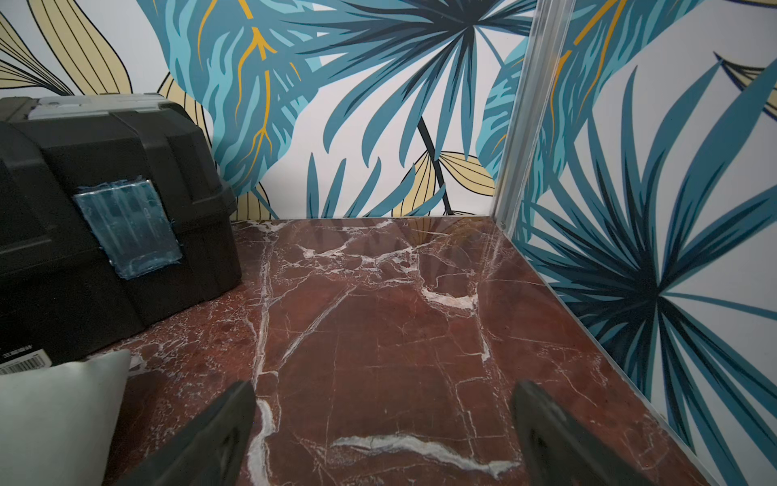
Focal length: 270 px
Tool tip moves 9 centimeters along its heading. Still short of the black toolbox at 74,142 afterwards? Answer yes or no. Yes.
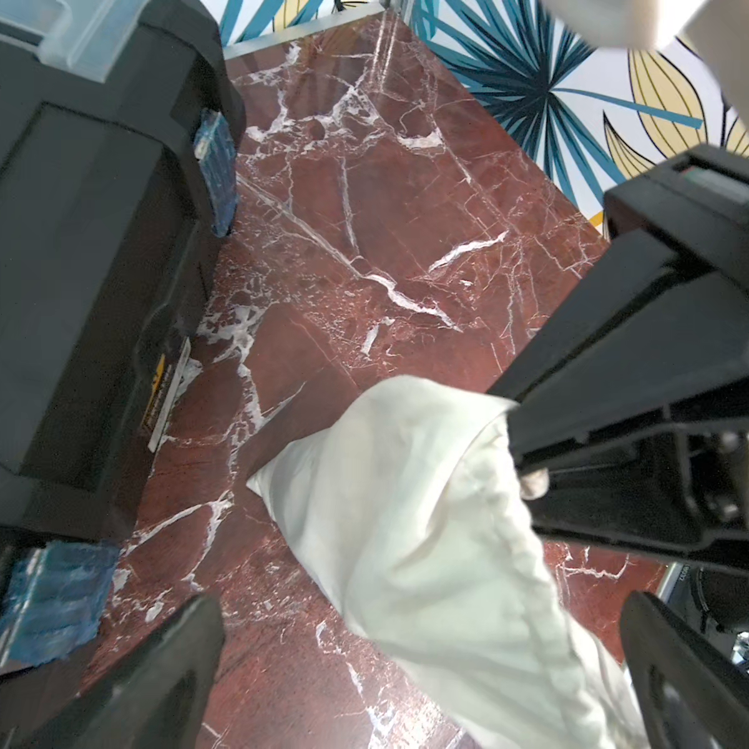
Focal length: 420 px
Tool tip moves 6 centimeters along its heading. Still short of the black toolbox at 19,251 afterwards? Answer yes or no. Yes.
